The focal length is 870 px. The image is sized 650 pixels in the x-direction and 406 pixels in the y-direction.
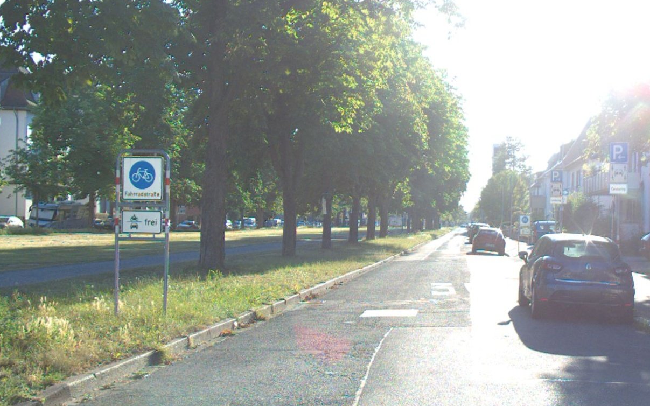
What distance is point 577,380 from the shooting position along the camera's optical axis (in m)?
9.00

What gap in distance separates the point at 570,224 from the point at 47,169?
124ft

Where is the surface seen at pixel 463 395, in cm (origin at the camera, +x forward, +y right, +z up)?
(819, 132, -175)

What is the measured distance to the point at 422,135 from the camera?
148 feet

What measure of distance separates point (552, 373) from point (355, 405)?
2774 millimetres

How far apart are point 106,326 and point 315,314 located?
5.92m

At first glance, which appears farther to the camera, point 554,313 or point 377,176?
point 377,176

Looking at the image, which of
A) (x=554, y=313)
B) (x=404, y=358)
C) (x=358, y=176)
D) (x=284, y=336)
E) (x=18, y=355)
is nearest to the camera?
(x=18, y=355)

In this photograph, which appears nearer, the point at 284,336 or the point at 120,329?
the point at 120,329

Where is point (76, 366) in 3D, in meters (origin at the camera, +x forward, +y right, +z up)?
(8.83, -2.44, -1.55)

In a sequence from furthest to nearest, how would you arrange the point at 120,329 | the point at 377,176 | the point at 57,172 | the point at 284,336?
the point at 57,172 > the point at 377,176 > the point at 284,336 > the point at 120,329

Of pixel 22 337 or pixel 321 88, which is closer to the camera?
pixel 22 337

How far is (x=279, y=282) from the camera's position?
22.5 meters

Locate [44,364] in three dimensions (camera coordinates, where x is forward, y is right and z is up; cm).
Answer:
(906, -281, -156)

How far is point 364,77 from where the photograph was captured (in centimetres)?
3224

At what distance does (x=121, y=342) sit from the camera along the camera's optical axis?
1094 centimetres

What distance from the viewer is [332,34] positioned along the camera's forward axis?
74.5 ft

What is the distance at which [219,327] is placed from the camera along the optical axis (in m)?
13.3

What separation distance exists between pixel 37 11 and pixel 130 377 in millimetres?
6904

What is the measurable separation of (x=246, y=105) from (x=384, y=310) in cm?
727

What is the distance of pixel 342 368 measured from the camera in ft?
33.8

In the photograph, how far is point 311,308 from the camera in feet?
61.7

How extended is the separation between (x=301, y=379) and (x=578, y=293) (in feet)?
21.1
